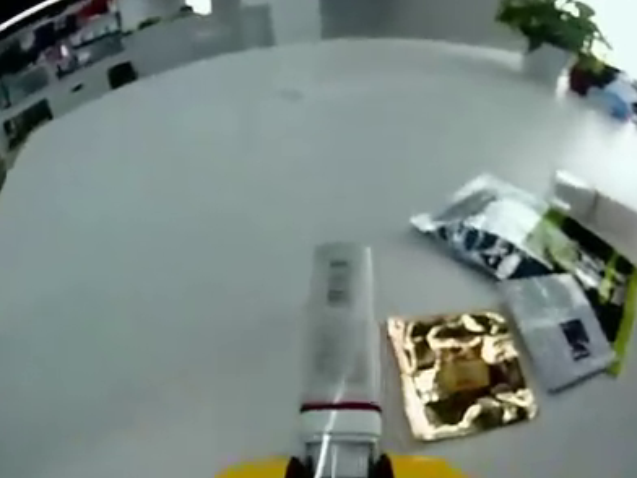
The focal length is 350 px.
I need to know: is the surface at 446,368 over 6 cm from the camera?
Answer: Yes.
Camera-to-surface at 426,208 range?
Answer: It's 23.2 cm away.
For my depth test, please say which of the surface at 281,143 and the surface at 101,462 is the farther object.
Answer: It would be the surface at 281,143.
